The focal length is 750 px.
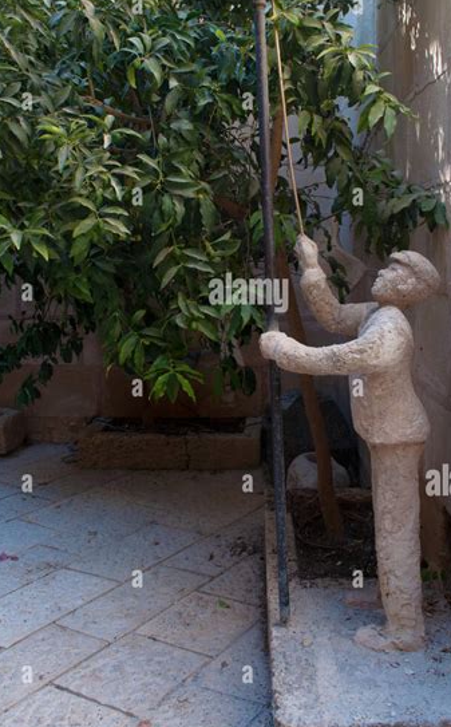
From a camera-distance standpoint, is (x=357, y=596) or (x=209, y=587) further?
(x=209, y=587)

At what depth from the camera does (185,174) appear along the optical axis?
3183 millimetres

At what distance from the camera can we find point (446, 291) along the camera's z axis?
3.46 metres

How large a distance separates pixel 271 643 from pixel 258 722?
0.30 meters

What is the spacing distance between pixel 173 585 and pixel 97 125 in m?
2.51

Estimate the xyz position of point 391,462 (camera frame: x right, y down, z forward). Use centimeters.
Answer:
(68, 40, 308)

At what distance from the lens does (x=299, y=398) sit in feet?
19.8

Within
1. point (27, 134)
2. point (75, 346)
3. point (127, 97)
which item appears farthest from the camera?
point (75, 346)

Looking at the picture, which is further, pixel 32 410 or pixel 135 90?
pixel 32 410

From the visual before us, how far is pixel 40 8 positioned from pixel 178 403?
12.7 feet

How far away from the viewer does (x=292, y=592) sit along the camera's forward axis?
3.62 meters

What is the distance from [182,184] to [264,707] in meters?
2.22

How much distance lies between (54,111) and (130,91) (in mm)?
627

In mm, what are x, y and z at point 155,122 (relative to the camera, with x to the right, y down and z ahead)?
(-323, -1120, 3470)

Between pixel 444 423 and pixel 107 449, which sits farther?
pixel 107 449

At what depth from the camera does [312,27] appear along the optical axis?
333cm

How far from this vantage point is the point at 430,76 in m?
3.69

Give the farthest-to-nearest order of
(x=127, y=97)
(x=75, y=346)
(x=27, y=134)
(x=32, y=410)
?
(x=32, y=410) → (x=75, y=346) → (x=127, y=97) → (x=27, y=134)

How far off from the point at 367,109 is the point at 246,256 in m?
0.92

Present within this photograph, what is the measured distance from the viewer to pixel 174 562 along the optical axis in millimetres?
4566

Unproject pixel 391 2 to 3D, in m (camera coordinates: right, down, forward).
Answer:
(1.04, -2.26, 4.59)

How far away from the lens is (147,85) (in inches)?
129

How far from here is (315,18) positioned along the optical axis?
3.33 m
